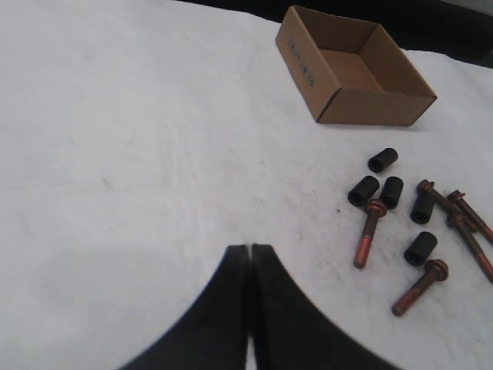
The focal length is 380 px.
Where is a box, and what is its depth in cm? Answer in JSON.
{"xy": [305, 62], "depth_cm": 45.1}
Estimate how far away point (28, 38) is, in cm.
34.5
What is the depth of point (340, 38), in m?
0.536
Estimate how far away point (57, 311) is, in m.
0.219
